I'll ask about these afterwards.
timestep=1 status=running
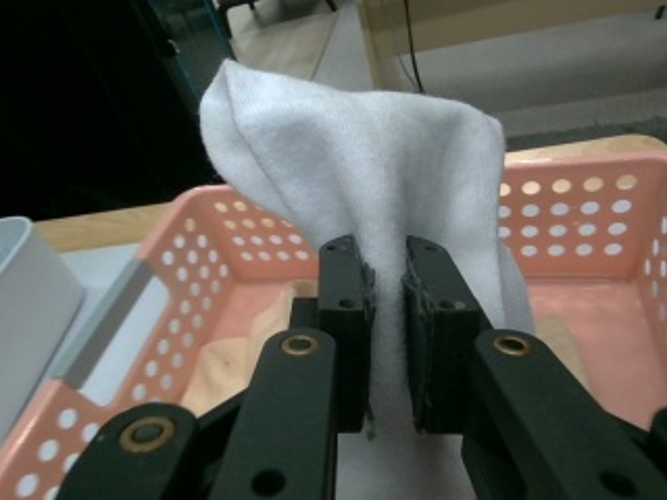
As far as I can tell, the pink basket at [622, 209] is 0.236 m from the camera.
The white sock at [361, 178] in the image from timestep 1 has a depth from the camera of 0.091 m.
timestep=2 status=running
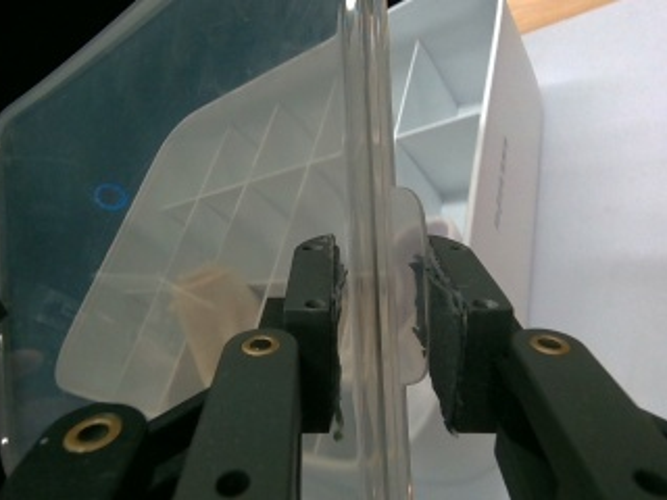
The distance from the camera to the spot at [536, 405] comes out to 0.060 m.
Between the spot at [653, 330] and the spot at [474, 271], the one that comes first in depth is the spot at [474, 271].
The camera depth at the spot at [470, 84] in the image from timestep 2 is 0.272 m.
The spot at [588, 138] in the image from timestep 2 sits 0.225 m from the camera.
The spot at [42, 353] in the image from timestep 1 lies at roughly 0.342 m from the camera.
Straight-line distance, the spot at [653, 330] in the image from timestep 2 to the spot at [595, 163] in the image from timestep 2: 0.087 m.
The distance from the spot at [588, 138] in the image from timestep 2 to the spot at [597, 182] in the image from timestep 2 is 0.028 m.
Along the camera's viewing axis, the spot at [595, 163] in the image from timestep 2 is 0.216 m out.
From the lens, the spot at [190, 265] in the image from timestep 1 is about 0.303 m away.
